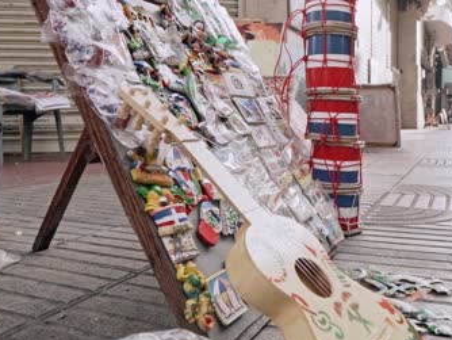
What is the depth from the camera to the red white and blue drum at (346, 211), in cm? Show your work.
Opposite edges: (342, 191), (358, 233)
Physical size across the line of sight ≈ 25.1 cm
Size in pixels = √((358 − 342)² + (233 − 191)²) = 45 px
Focal length ≈ 480 px
Depth = focal length × physical size / size in pixels = 480 × 25.1 / 45 = 267.7 cm
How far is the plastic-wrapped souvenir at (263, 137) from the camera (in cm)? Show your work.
Opposite edges: (256, 125), (267, 147)
Physical size across the line of sight ≈ 11.4 cm
Size in pixels = √((267 − 256)² + (147 − 125)²) = 25 px
Depth = focal length × physical size / size in pixels = 480 × 11.4 / 25 = 218.9 cm
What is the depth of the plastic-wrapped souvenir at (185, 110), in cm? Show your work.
Opposite edges: (169, 95), (198, 125)
Physical size across the line of sight ≈ 14.8 cm
Size in pixels = √((198 − 169)² + (125 − 95)²) = 42 px
Depth = focal length × physical size / size in pixels = 480 × 14.8 / 42 = 169.1 cm
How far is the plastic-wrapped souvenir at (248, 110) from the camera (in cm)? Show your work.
Opposite edges: (232, 98), (264, 122)
Physical size across the line of sight ≈ 18.1 cm
Size in pixels = √((264 − 232)² + (122 − 98)²) = 40 px
Depth = focal length × physical size / size in pixels = 480 × 18.1 / 40 = 217.2 cm
